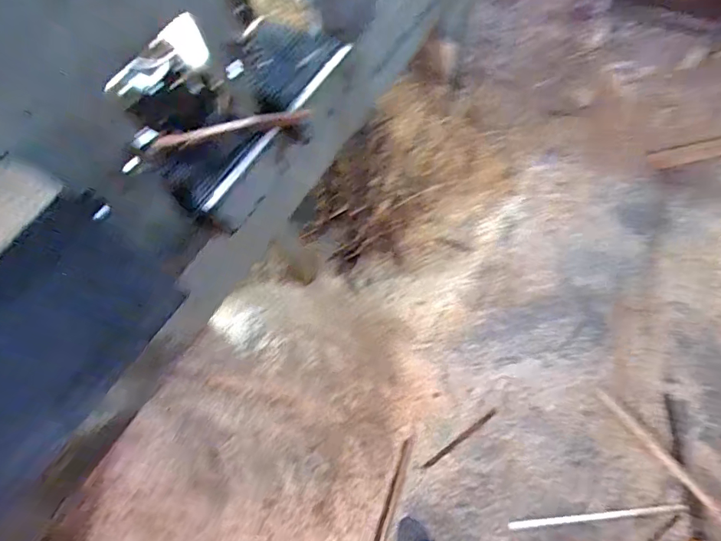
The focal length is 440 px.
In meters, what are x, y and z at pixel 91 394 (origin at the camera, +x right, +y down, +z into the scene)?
(-0.404, 0.186, 0.675)

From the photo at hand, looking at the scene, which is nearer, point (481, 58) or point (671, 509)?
point (671, 509)

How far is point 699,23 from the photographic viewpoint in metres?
1.450

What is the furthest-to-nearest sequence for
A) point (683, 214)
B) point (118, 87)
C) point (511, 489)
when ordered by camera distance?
1. point (683, 214)
2. point (511, 489)
3. point (118, 87)

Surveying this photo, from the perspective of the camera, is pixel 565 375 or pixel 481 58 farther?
pixel 481 58

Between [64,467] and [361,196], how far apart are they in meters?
0.976

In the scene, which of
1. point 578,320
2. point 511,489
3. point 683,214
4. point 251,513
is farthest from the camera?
point 683,214

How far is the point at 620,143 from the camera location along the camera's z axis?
1602 millimetres

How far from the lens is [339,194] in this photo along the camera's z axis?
1338 mm

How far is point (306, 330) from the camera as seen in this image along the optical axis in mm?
1132

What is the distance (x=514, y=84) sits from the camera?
162.8cm

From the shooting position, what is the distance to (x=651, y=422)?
1.234 m

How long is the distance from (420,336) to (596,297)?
56.3cm

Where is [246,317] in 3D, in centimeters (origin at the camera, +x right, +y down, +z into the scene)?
(-26.9, 11.1, 104.7)

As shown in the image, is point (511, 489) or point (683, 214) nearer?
point (511, 489)

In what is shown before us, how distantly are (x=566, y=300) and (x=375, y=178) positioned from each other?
2.348 ft

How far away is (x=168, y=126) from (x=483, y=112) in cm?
125.3

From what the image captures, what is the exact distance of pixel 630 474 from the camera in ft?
3.874

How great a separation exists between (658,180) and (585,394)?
2.691 ft

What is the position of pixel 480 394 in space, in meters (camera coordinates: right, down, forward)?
(0.351, 0.360, 1.258)

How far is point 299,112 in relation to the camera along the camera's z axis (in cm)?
79.1

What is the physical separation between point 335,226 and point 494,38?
0.933 m

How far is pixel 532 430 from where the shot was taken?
4.082ft
